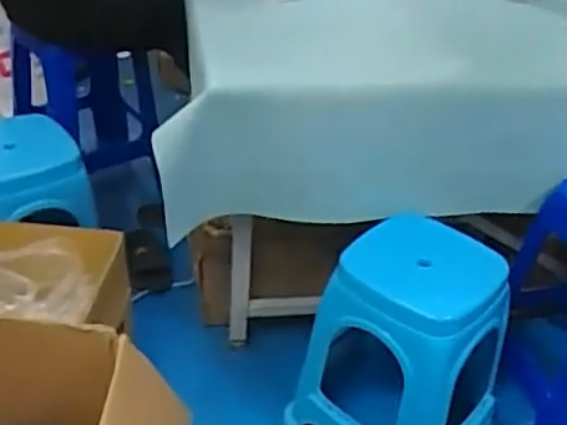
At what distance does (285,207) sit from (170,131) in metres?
0.287

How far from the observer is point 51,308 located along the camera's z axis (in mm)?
1282

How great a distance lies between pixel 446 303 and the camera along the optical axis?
129.6 cm

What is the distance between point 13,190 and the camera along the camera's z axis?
5.378ft

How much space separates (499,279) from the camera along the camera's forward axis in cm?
136.1

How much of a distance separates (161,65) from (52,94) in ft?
2.485

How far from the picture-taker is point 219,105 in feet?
4.121

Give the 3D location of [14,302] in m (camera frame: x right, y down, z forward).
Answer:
(-0.465, 0.155, 1.252)

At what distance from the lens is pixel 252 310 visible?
1.746 meters

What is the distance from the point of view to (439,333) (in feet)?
4.244

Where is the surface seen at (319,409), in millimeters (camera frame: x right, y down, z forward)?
(72, 409, 1515)

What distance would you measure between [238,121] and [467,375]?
69.3 centimetres

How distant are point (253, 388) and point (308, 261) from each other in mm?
326

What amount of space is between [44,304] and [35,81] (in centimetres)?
128.7

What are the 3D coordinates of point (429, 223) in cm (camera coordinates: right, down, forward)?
(29.1, 2.4, 148.6)

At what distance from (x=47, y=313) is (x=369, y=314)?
0.574 meters

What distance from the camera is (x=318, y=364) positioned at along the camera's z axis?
1476mm

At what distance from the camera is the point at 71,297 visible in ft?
4.182
